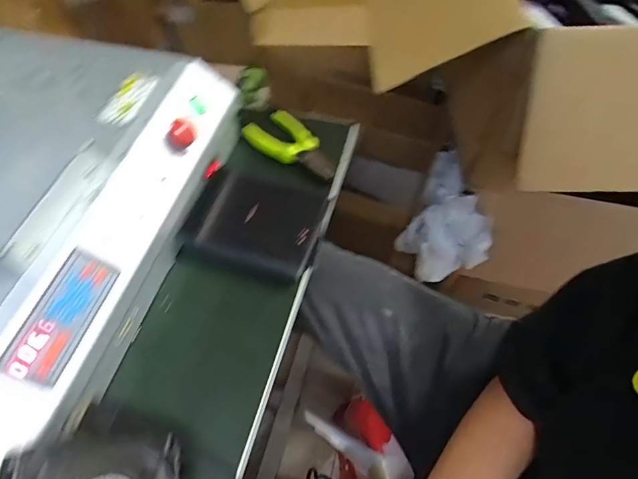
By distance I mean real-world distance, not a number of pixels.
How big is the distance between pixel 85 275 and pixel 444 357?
0.39 metres

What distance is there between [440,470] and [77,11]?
2.17m

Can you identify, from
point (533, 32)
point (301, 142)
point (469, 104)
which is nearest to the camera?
point (533, 32)

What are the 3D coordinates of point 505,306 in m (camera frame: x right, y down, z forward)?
(0.491, 0.177, 1.065)

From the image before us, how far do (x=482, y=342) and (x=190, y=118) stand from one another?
0.41 metres

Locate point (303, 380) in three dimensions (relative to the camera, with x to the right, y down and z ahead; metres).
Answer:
(-0.039, 0.352, 1.007)

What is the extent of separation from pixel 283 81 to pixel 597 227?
78.0 centimetres

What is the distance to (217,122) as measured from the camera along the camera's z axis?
0.47m

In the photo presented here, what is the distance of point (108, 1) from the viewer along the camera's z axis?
5.554 ft

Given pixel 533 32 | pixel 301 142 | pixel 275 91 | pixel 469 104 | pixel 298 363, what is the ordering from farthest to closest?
pixel 275 91, pixel 298 363, pixel 469 104, pixel 301 142, pixel 533 32

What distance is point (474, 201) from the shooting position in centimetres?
72.1

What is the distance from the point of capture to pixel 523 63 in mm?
524

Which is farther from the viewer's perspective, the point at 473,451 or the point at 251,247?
the point at 251,247

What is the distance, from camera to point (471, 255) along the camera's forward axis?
0.69 m

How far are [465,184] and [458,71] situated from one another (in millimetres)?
190

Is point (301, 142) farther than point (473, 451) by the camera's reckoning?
Yes

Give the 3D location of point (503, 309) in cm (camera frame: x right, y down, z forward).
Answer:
(48.9, 18.5, 107.1)

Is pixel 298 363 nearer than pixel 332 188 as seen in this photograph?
No

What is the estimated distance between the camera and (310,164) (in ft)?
1.73

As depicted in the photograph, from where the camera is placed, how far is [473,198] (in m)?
0.71

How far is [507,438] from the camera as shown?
0.34 meters

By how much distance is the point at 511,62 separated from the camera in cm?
52.7

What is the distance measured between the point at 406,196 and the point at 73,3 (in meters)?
1.67
